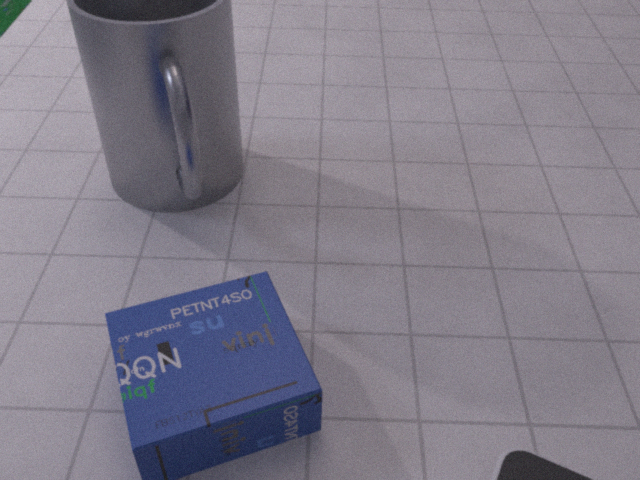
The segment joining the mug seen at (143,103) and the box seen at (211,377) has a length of 0.146 metres.
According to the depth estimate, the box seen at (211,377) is 0.253 metres from the camera.
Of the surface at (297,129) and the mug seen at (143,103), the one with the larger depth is the surface at (297,129).
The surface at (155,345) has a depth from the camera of 0.264 metres.
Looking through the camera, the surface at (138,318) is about 0.274 metres away.
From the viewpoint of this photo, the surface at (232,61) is 0.343 metres away.
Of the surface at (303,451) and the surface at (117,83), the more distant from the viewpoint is the surface at (117,83).
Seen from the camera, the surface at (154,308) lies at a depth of 0.278 metres.
